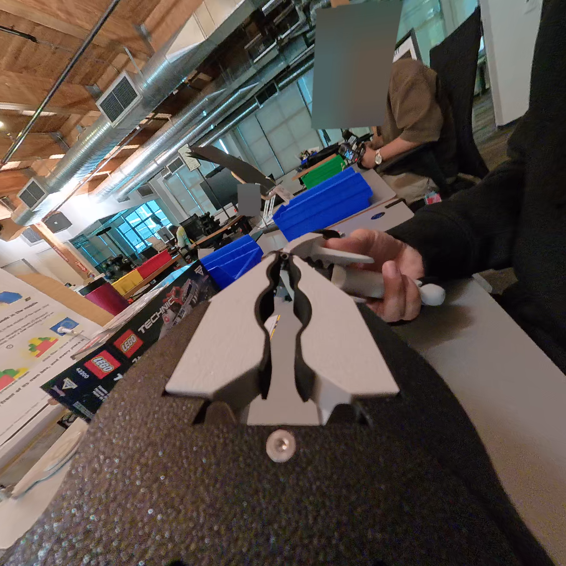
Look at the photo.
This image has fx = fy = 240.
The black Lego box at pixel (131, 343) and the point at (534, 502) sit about 0.41 m from each other.
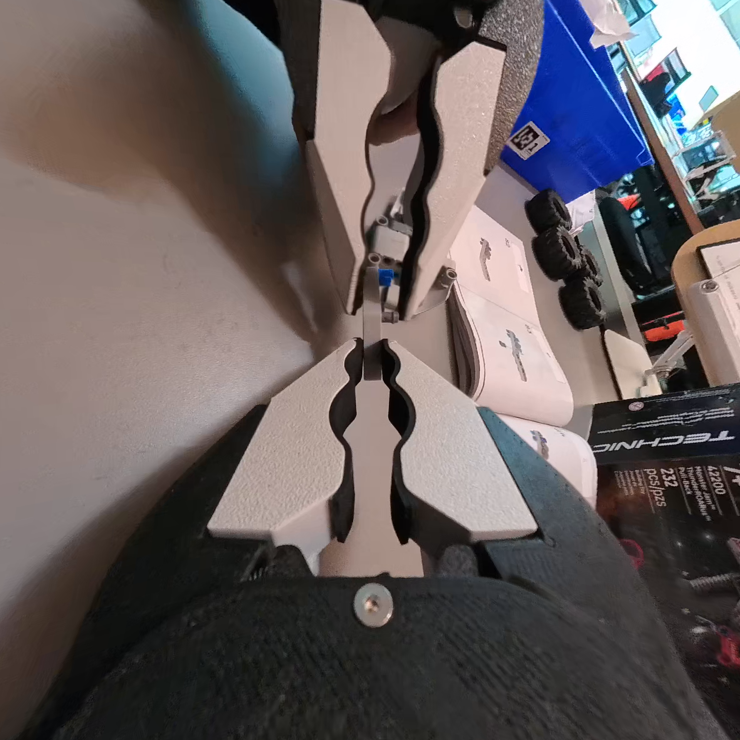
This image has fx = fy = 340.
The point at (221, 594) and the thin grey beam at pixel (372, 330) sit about 0.11 m from each other.
